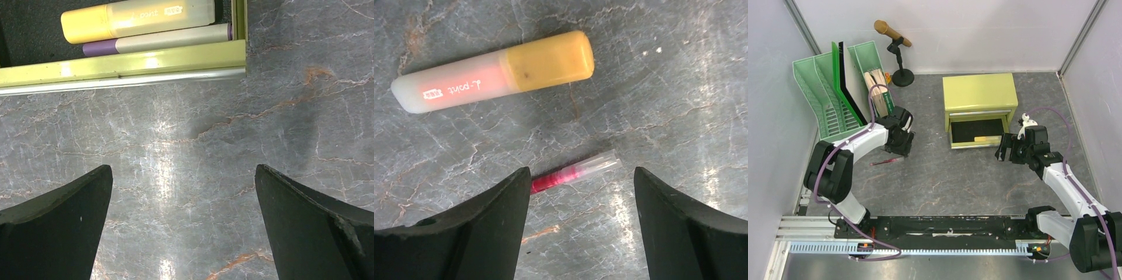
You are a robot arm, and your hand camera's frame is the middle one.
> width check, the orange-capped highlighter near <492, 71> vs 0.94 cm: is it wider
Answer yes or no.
yes
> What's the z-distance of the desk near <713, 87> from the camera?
14.2 cm
